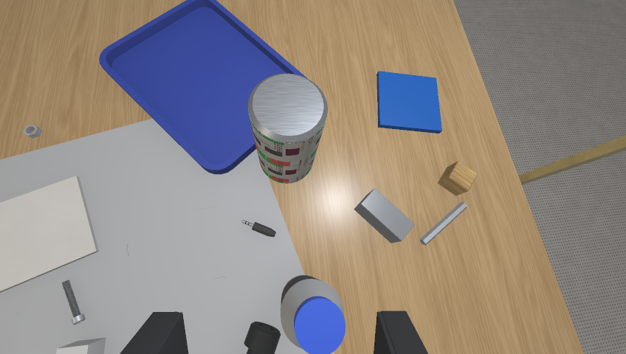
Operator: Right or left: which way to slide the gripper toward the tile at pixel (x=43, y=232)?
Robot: left
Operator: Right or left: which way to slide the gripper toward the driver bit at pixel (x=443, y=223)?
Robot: right
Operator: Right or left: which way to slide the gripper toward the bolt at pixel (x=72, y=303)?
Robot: left
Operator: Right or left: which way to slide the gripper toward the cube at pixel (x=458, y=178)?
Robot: right
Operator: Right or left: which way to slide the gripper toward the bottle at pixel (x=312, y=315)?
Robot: right
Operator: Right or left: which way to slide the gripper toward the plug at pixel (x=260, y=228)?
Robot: left
